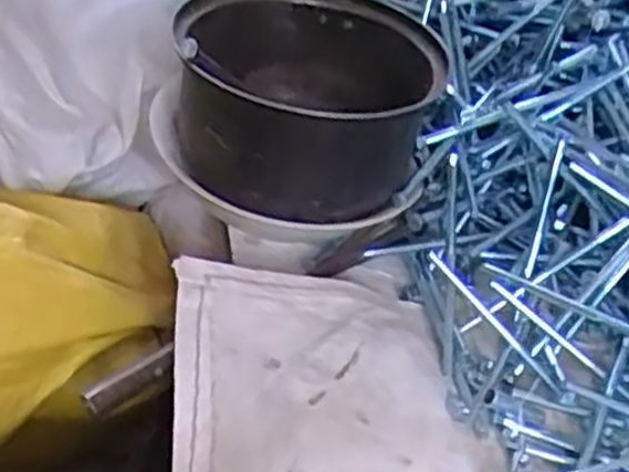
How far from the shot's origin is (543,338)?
1.745 feet

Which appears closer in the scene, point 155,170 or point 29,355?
point 29,355

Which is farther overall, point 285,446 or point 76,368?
point 76,368

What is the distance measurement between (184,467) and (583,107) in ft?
1.11

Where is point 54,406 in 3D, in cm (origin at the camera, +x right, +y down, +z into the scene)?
(-16.4, 10.7, 52.6)

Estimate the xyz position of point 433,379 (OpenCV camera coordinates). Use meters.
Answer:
(0.070, 0.085, 0.502)

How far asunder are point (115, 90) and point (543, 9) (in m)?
0.29

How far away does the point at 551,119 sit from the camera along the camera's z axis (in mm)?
554

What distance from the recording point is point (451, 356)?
52.2cm

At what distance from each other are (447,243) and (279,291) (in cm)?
11.8

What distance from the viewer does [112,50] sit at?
584mm

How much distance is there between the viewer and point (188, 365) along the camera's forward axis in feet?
1.50

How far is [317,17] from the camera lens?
0.54 meters

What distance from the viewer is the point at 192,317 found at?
47.2cm

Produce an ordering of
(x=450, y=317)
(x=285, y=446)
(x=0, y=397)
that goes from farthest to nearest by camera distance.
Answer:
1. (x=450, y=317)
2. (x=0, y=397)
3. (x=285, y=446)

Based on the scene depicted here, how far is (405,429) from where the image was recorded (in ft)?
1.53

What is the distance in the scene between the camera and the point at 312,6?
534mm

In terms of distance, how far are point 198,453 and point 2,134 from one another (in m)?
0.26

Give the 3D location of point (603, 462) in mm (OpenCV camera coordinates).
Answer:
(164, 129, 489)

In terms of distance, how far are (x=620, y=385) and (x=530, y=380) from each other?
0.06 m

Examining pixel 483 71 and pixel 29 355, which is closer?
pixel 29 355

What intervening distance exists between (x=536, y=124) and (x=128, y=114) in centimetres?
27.7

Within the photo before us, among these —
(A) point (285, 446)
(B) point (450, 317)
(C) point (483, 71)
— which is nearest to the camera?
(A) point (285, 446)
